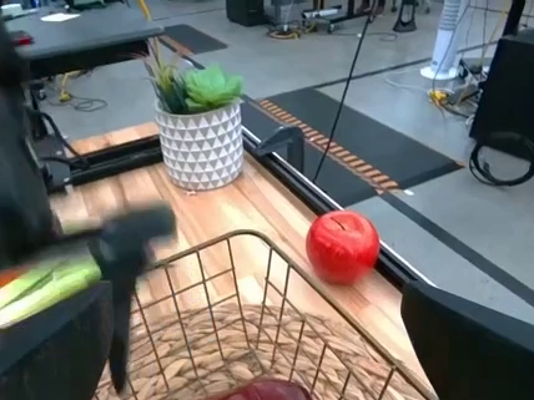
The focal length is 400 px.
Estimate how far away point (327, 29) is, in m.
4.354
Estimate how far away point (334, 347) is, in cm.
39.0
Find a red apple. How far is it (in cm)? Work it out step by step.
Location: (342, 234)
Opposite edges: (306, 247), (378, 247)
Span in pixels = 378 - 306 = 72 px
True span ≈ 7.8 cm
Depth = focal length · true span / span in pixels = 400 · 7.8 / 72 = 43.3 cm
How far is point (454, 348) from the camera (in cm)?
8.7
